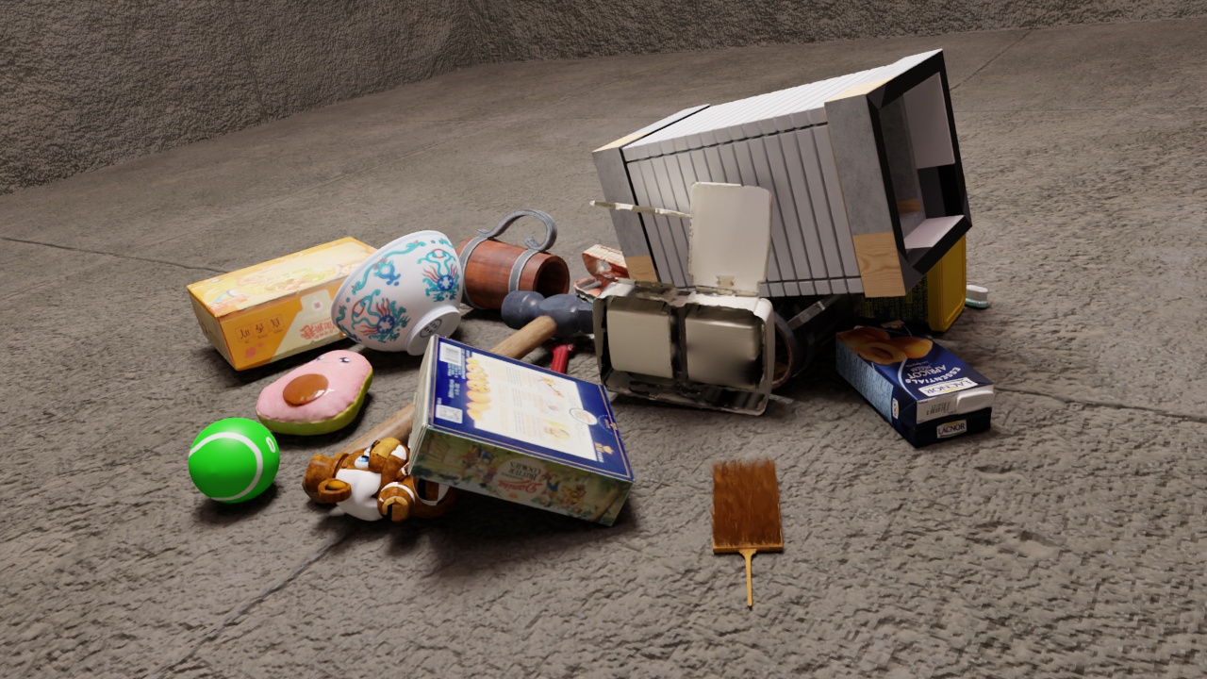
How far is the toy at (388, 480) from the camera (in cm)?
61.6
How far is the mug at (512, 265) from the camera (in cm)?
94.2
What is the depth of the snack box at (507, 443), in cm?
61.5
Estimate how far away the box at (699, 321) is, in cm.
68.7
